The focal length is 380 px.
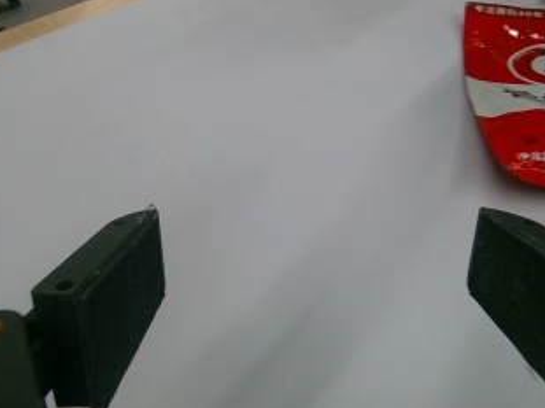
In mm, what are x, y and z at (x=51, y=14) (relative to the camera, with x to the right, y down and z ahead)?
(-242, -208, 418)

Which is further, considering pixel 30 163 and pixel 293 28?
pixel 293 28

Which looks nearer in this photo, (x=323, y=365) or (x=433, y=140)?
(x=323, y=365)

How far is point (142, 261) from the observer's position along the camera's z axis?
0.282 feet

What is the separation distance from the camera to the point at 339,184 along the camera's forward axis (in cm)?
22.3

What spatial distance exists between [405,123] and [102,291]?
0.233m

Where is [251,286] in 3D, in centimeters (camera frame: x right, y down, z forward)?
(-1.0, 4.0, 18.4)

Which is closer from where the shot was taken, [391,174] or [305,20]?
[391,174]

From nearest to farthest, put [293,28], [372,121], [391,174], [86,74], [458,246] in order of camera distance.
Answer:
[458,246]
[391,174]
[372,121]
[86,74]
[293,28]

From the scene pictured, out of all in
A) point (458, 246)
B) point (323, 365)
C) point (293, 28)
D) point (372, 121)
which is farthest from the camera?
point (293, 28)

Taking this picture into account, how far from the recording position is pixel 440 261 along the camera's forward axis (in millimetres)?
188

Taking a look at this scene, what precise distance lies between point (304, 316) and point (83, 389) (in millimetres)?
119

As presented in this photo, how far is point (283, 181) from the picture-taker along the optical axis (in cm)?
22.7

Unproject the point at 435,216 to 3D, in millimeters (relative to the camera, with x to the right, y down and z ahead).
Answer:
(89, 7, 206)

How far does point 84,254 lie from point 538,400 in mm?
173

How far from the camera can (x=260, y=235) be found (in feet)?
0.664

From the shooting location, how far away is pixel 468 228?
20.0cm

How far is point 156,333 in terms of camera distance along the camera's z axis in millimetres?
170

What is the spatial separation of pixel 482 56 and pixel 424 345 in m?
0.250

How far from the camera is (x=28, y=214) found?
0.216 metres

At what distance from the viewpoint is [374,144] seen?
0.244m

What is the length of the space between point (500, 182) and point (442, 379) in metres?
0.124

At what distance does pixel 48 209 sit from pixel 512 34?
374mm
